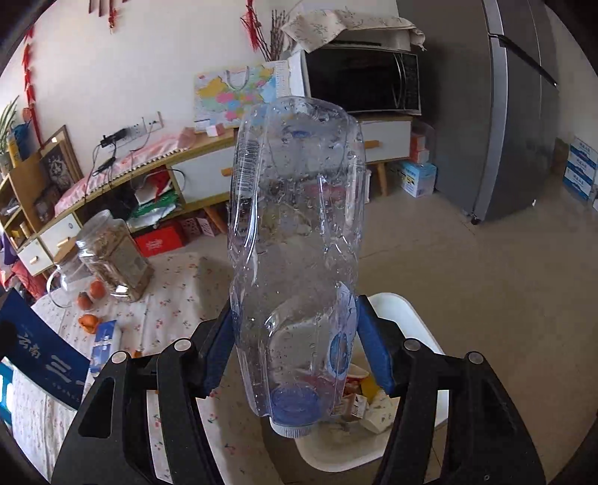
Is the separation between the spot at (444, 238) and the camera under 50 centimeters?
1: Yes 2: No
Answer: 2: No
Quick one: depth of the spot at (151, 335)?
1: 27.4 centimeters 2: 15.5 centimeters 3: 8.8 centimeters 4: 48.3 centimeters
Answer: 1: 27.4 centimeters
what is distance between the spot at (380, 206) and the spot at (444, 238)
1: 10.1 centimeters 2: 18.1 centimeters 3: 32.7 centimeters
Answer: 3: 32.7 centimeters
